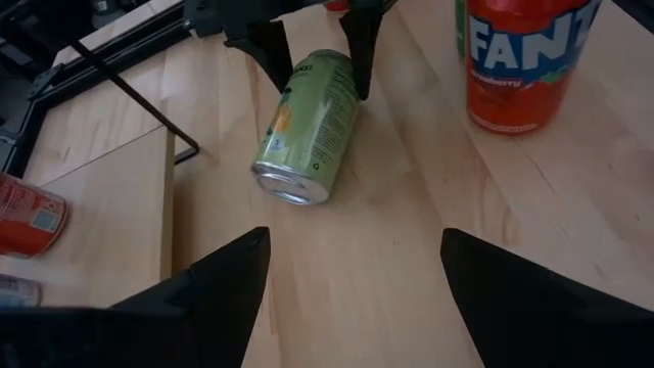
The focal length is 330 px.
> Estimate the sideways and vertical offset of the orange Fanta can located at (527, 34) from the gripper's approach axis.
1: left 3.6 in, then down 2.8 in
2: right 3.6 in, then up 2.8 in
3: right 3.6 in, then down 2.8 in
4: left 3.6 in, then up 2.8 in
2
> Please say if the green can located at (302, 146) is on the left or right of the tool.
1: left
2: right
1
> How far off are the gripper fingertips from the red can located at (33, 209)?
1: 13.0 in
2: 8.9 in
1
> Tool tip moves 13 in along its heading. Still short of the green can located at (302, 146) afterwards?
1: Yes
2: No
2
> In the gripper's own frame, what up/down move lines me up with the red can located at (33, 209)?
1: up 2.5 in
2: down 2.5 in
2
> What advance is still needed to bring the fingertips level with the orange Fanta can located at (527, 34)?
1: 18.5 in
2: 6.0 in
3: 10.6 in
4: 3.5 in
4
